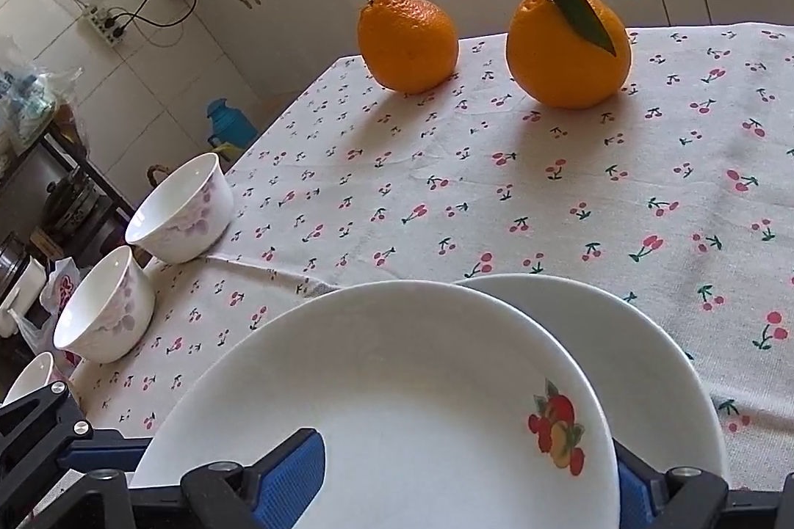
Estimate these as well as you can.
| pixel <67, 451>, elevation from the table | 0.099 m |
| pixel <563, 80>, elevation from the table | 0.030 m |
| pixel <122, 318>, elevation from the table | 0.033 m |
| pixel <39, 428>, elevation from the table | 0.109 m |
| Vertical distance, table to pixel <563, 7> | 0.075 m |
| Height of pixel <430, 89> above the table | 0.000 m |
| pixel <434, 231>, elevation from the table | 0.000 m |
